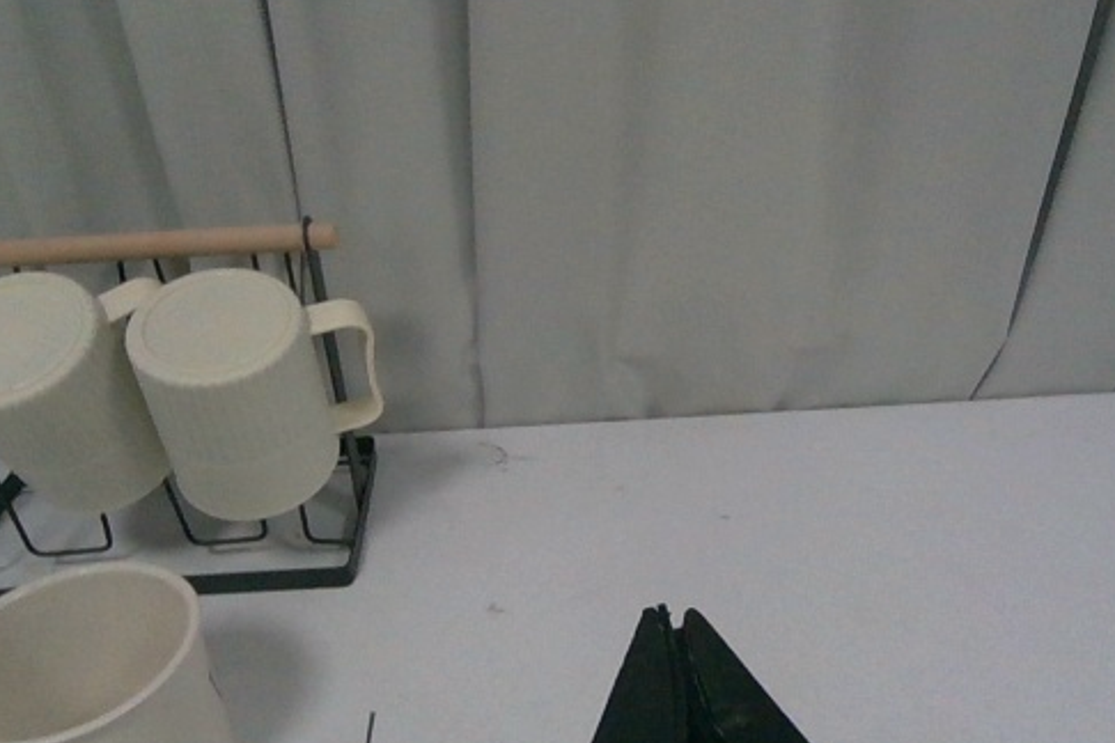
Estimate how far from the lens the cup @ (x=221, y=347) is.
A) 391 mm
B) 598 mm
A

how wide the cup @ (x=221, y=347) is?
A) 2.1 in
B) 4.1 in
B

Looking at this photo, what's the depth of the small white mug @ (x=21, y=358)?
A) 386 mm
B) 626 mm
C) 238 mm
A

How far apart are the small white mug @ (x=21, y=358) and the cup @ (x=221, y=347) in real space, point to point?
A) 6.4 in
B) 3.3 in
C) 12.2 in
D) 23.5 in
B

